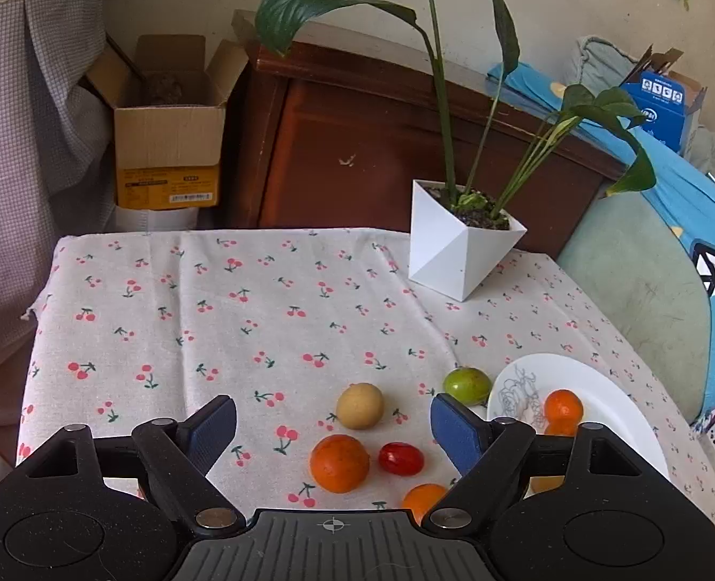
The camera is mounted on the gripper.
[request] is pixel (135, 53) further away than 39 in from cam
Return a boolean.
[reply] False
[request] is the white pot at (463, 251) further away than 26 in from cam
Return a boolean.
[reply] False
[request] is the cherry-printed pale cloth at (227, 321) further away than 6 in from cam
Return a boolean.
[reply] True
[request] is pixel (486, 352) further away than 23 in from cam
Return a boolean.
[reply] False
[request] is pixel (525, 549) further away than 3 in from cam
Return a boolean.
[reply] False
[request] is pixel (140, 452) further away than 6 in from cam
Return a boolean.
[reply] False
